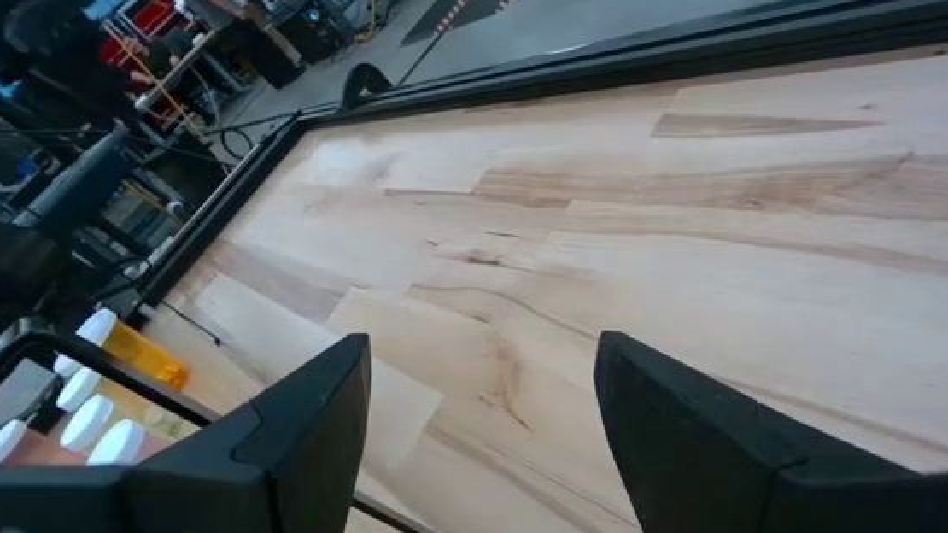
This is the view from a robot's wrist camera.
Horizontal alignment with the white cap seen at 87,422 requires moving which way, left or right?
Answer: I'm going with left.
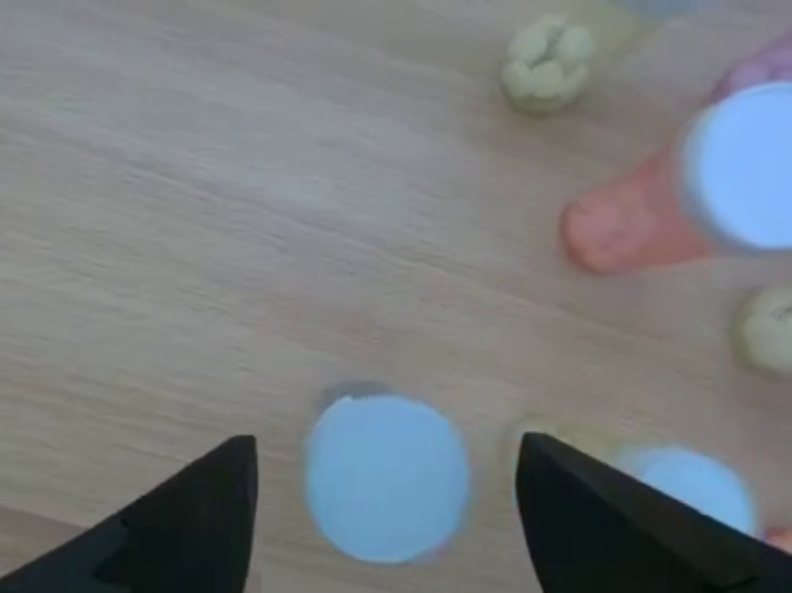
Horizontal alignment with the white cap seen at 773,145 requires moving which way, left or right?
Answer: I'm going with right.
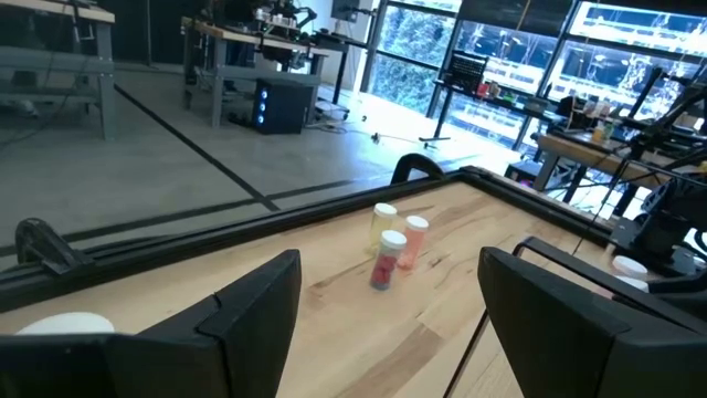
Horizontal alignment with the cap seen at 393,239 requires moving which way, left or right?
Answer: I'm going with right.
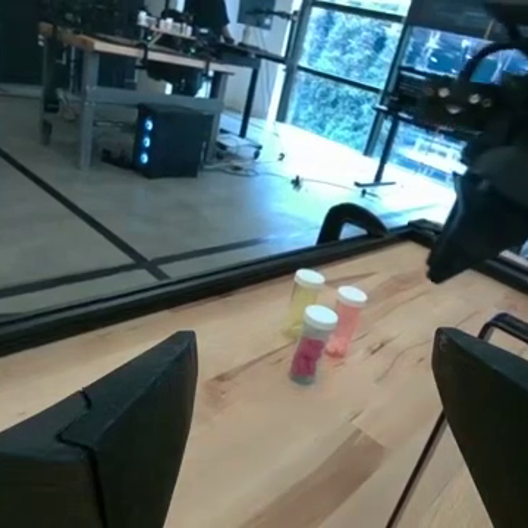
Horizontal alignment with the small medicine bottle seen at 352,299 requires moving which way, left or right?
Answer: I'm going with right.
